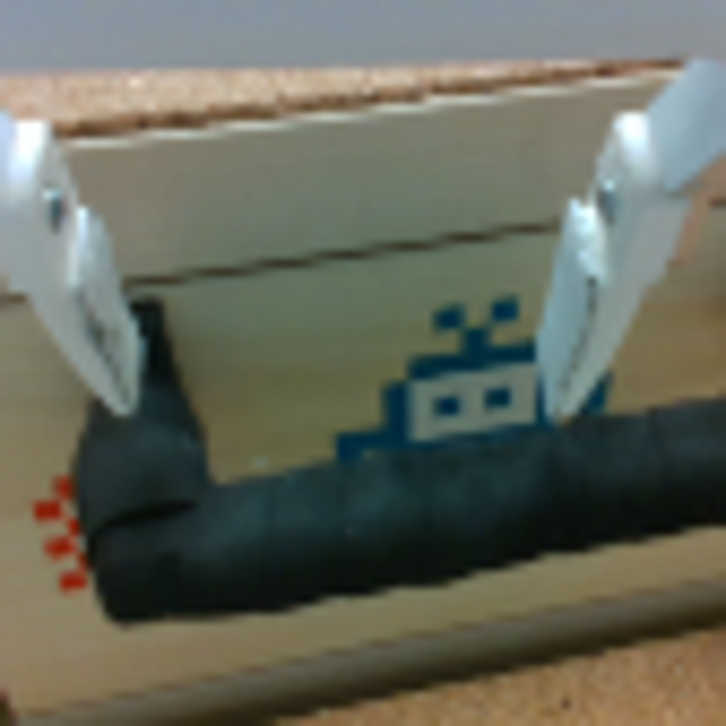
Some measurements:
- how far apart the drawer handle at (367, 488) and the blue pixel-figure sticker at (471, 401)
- It comes to 89 mm.
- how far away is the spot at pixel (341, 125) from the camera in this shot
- About 219 mm.
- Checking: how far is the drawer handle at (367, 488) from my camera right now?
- It's about 197 mm away.
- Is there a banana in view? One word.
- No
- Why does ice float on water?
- Ice floats because it is less dense than liquid water.
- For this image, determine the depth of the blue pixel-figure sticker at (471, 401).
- It's 279 mm away.
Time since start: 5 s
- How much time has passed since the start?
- 5 seconds
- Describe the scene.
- Two white gripper fingers reach toward a dark, wrapped handle-like bar in front of a pale wooden panel. The panel has a blue pixel-style figure and a few small red squares on it. Speckled, cork-like surfaces show along the top and bottom.
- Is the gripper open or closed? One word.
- Open
